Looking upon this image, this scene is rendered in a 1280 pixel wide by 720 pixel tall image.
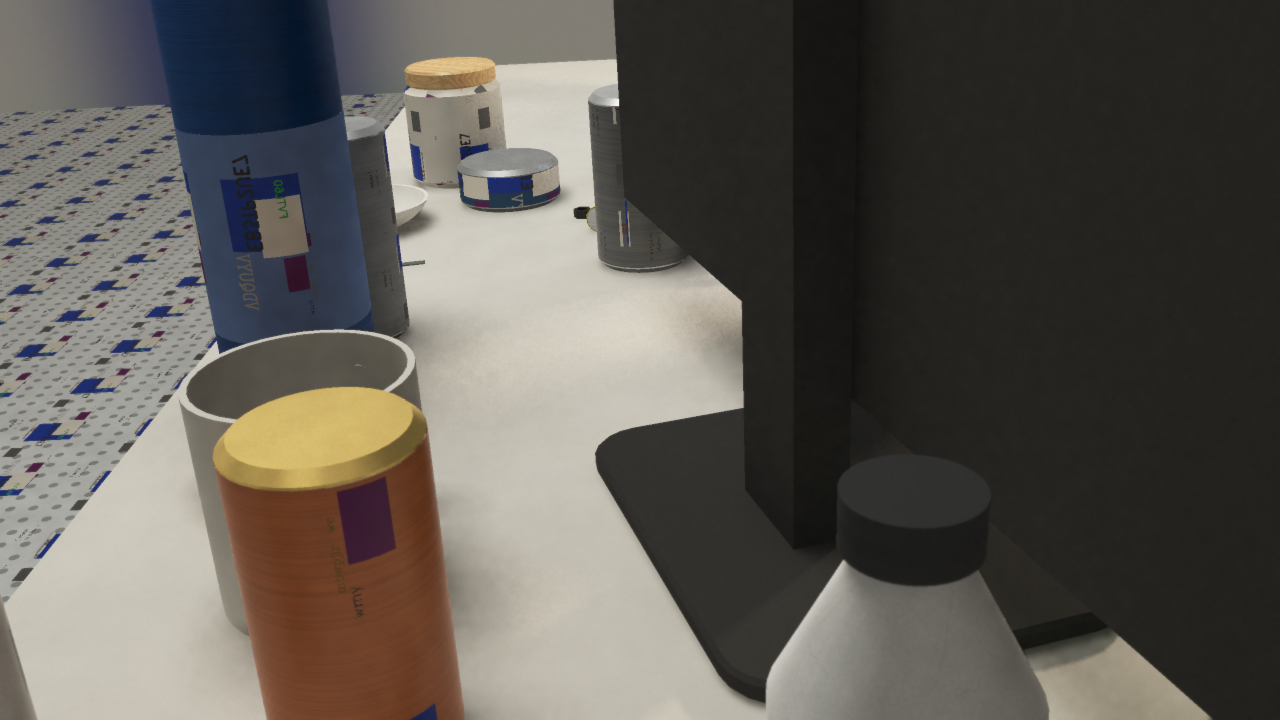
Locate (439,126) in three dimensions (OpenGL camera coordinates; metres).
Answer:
(-0.173, 0.202, -1.086)

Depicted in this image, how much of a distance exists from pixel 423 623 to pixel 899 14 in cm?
25.4

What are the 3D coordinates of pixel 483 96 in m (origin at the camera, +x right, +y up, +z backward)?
(-0.136, 0.228, -1.088)

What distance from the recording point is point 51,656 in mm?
496

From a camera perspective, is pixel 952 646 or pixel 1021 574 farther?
pixel 1021 574

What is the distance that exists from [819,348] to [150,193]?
3.72m

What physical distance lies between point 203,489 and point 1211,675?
35.6 cm

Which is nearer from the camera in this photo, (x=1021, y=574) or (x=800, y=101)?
(x=800, y=101)

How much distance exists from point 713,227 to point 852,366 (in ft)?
0.53

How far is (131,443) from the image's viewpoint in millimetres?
2227

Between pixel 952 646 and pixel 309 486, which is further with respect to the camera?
pixel 309 486

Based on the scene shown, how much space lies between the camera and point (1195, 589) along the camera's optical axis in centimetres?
31.9

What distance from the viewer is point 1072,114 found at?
1.106 feet

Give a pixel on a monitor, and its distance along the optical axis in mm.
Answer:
(975,309), 402 mm

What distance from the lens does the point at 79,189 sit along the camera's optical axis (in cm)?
391.3

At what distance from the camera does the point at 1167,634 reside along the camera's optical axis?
33.3 centimetres

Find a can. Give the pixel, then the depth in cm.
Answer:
[509,179], 102.1 cm

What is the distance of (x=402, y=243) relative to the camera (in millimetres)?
971

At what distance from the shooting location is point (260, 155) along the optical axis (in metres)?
0.64
